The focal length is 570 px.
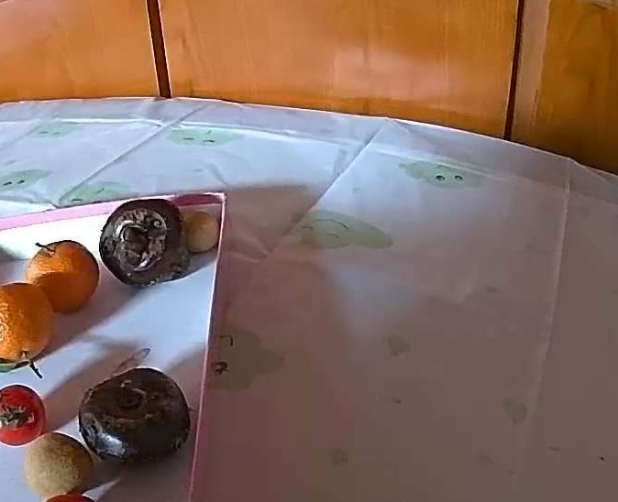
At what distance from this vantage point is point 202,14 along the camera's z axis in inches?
21.64

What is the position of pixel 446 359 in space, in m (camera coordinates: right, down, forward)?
(0.065, 0.050, 0.258)

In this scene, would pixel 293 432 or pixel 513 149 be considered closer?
pixel 293 432

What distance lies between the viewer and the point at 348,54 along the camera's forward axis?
51.9cm

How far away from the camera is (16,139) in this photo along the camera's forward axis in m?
0.541

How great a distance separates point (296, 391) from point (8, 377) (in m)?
0.143

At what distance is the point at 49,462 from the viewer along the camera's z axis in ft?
0.581

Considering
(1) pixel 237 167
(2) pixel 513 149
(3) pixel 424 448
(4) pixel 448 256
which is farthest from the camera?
(2) pixel 513 149

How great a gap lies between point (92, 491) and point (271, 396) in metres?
0.087

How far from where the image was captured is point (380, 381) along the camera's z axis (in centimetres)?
24.5

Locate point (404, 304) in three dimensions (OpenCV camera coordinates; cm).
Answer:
(5.0, 2.7, 29.1)

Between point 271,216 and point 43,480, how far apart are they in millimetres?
228

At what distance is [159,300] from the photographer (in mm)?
291

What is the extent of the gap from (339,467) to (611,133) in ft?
1.336

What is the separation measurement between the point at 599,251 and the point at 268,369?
239mm

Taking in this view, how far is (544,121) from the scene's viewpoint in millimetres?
475

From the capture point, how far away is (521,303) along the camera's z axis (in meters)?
0.295

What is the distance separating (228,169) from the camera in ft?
1.395

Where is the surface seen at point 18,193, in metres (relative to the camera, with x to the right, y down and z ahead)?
(-0.235, -0.056, 0.420)

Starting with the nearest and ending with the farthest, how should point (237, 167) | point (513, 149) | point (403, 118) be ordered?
point (237, 167), point (513, 149), point (403, 118)

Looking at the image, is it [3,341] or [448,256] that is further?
[448,256]

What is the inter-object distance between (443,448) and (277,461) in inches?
2.68

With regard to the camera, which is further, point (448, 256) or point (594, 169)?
point (594, 169)
